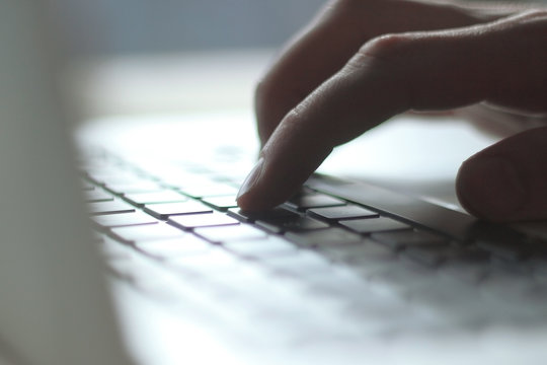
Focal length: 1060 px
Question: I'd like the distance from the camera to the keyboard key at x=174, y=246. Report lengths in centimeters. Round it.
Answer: 26cm

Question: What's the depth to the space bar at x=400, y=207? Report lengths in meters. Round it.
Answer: 0.31m

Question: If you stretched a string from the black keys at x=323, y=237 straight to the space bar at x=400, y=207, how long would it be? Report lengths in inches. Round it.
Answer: 2in

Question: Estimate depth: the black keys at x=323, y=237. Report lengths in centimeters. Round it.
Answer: 27cm

